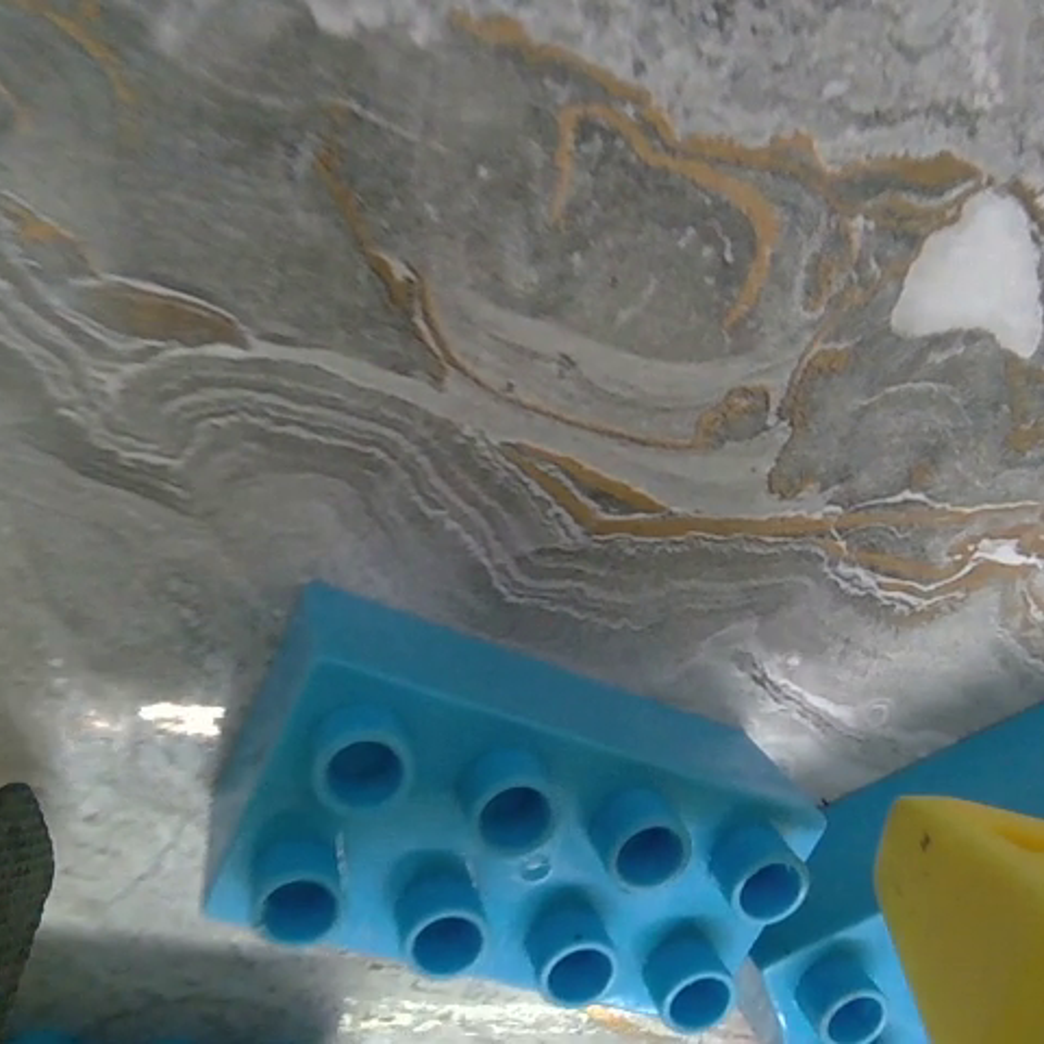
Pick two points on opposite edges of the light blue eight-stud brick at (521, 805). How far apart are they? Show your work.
Actual size ≈ 3.4 cm
Opposite edges: (464, 972), (566, 674)
Size in pixels = sqrt((566 - 464)^2 + (972 - 674)^2) = 315 px
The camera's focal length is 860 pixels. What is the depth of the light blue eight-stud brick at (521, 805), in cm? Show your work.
Depth = focal length * actual size / size in pixels = 860 * 3.4 / 315 = 9.3 cm
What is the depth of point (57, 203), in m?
0.081
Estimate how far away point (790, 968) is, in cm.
10.4
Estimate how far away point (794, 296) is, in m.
0.097
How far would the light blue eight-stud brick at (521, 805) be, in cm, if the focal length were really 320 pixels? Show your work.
Depth = focal length * actual size / size in pixels = 320 * 3.4 / 315 = 3.5 cm
